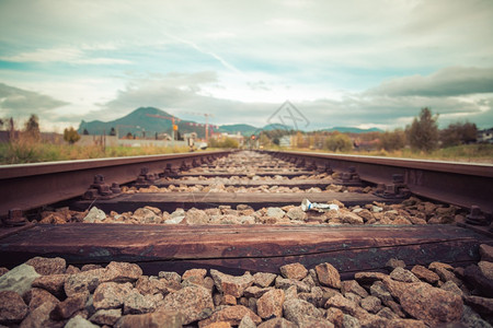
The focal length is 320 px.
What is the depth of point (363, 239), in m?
1.238
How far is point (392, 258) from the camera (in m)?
1.236
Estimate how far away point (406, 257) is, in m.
1.239
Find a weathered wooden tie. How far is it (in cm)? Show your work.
Pixel: (226, 199)
Endpoints: (71, 206), (400, 199)
Apparent size = √((400 - 71)² + (206 - 199)²) = 329 px
Physical size ≈ 150.0 cm
Distance from the camera = focal length × physical size / apparent size = 320 × 150.0 / 329 = 145.9 cm
